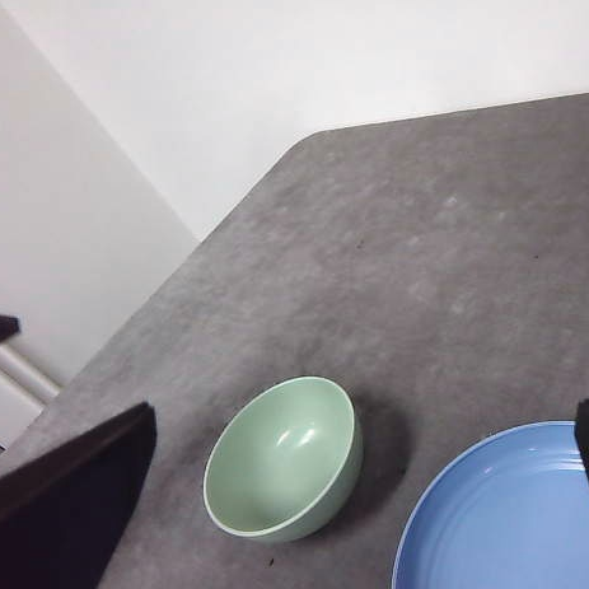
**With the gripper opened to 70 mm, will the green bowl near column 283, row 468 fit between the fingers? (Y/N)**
N.

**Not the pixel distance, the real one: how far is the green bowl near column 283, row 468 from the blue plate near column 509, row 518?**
Close to 210 mm.

